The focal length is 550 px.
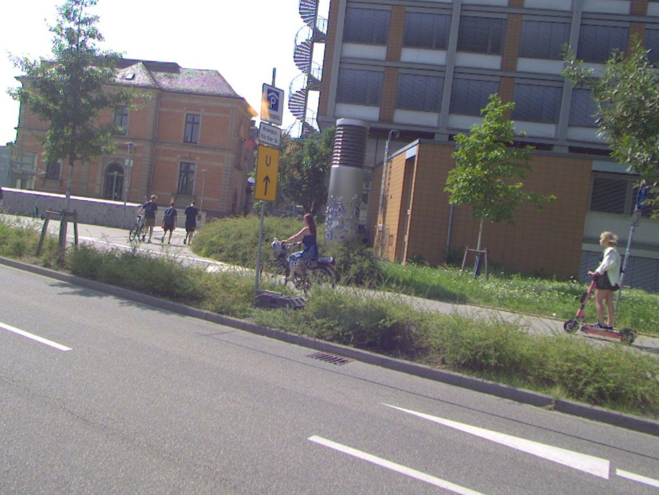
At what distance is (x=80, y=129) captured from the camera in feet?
37.5

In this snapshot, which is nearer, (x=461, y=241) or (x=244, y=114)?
(x=461, y=241)

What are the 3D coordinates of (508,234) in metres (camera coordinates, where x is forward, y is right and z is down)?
(21.54, 6.75, -0.49)

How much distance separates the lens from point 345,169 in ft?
49.5

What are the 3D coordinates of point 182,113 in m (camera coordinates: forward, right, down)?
(46.25, -12.67, -11.06)

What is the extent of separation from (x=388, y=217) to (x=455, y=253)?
6.19m

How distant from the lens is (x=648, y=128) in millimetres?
6079

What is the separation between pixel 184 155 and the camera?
1824 inches

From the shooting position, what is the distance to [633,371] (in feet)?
21.6

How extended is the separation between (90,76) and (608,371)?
11.2 m

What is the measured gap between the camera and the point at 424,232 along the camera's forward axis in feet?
71.7

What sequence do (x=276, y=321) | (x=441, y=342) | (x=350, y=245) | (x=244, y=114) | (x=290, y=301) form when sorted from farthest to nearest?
(x=244, y=114) > (x=350, y=245) > (x=290, y=301) > (x=276, y=321) > (x=441, y=342)

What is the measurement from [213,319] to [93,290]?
287 cm

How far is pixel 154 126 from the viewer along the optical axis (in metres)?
46.0

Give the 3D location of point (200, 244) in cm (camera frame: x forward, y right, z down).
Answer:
(1836, -436, -9)

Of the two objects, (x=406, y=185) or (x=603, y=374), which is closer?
(x=603, y=374)

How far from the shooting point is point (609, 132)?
6203 mm

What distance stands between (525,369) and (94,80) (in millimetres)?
10394

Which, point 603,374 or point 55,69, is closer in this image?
point 603,374

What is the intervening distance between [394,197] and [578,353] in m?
19.7

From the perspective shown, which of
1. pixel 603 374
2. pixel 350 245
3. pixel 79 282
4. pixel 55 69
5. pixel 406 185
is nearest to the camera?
pixel 603 374

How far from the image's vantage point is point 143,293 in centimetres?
961

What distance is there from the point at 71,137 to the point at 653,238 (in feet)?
65.9
